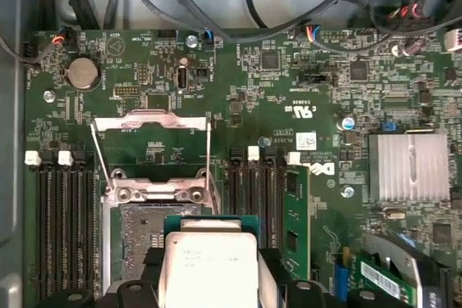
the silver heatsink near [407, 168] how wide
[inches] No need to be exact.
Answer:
Something like 2 in.
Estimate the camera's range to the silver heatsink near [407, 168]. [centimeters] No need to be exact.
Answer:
Looks like 21 cm.
